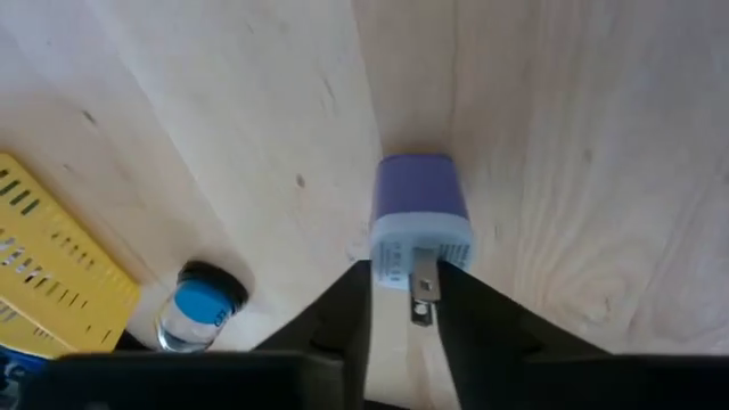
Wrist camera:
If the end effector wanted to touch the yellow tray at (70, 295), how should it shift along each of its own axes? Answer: Left 0.19 m; down 0.07 m; forward 0.09 m.
